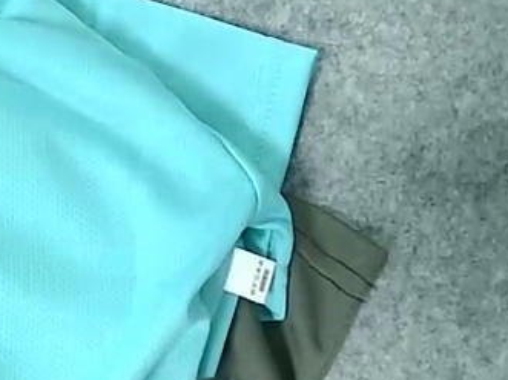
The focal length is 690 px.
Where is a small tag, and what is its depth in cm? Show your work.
Position in the image: (252, 276)
Edge pixels: (243, 298), (255, 255)
Apparent size = √((255 − 243)² + (298 − 255)²) = 45 px
Actual size ≈ 1.3 cm
Distance = focal length × actual size / apparent size = 690 × 1.3 / 45 = 19.9 cm
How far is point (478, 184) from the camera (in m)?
0.21
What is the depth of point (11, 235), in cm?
17.5
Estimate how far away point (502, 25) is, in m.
0.21
